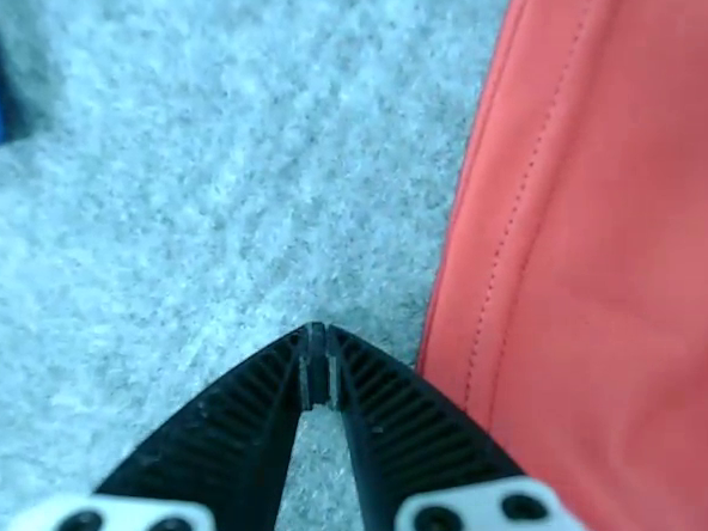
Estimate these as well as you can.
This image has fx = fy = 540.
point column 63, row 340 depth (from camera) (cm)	12.2
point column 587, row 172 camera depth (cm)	11.2
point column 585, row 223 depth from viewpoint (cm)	11.4
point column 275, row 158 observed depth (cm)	11.3
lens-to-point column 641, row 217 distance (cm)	11.5
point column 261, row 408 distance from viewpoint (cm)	9.8
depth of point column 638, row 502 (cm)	12.9
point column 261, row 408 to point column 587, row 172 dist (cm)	7.9
